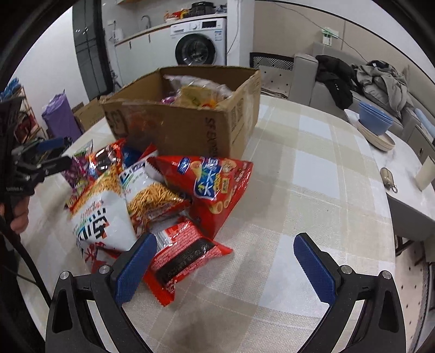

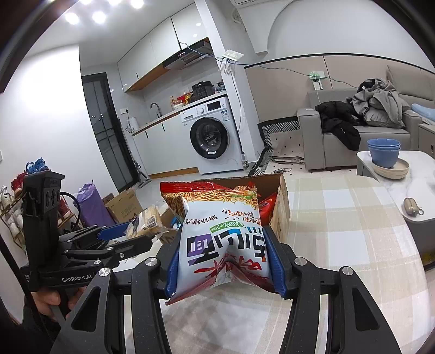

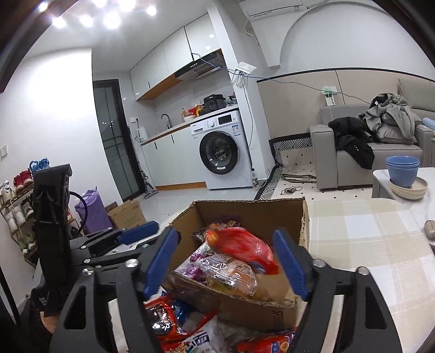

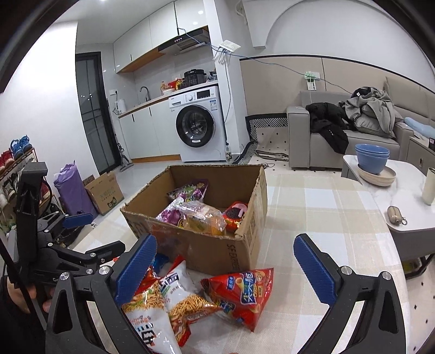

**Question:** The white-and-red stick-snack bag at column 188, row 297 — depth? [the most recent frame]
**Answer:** 0.162 m.

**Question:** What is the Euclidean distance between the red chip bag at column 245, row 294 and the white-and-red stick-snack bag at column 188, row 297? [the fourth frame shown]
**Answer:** 0.066 m.

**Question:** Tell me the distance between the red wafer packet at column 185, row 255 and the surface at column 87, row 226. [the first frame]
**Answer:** 0.092 m.

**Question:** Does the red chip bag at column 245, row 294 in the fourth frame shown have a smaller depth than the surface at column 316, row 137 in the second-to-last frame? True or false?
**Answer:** True.

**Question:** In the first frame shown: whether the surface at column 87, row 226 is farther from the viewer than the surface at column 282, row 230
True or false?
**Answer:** False.

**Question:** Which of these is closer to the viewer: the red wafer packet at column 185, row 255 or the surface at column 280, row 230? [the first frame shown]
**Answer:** The red wafer packet at column 185, row 255.

